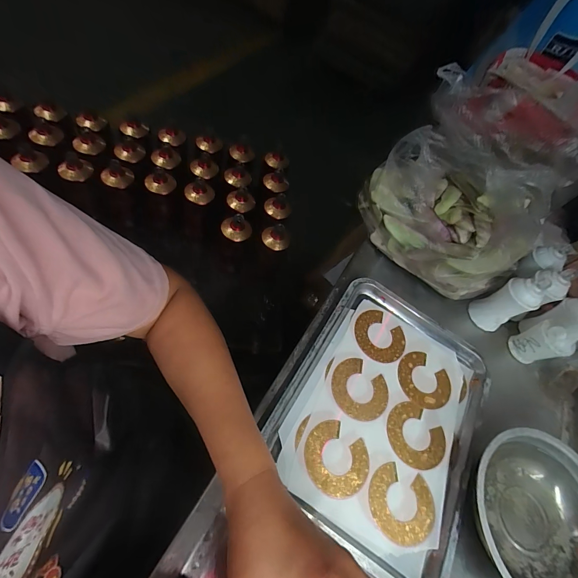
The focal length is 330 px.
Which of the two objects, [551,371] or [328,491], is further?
[551,371]

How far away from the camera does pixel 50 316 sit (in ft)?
0.699

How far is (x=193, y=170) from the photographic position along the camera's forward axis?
2.862 feet

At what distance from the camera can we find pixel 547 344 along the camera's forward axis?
52.4 centimetres

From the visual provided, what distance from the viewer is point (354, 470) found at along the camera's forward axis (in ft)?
1.306

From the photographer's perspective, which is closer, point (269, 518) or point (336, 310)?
point (269, 518)

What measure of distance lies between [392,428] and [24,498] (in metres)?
0.397

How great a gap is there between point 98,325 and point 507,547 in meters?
0.526

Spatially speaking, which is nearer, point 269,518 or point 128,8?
point 269,518

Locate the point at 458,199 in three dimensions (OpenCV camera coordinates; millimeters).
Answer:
(284, -150, 567)

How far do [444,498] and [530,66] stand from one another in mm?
936

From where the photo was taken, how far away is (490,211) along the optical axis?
573 millimetres

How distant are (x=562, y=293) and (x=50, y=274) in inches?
27.27

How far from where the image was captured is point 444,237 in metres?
0.548

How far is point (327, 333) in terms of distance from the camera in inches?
18.33

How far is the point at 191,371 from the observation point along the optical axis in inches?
11.76

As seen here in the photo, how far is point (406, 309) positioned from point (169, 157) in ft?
2.375

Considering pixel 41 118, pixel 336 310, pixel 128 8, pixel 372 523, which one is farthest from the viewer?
pixel 41 118

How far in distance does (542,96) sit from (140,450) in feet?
3.522

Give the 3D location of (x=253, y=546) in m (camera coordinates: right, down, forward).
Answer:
(-0.023, 0.168, 0.205)

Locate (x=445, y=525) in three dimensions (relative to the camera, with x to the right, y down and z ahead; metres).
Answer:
(0.186, 0.283, 0.388)

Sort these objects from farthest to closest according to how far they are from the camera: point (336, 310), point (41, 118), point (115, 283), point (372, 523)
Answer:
point (41, 118)
point (336, 310)
point (372, 523)
point (115, 283)

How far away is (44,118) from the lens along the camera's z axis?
848mm
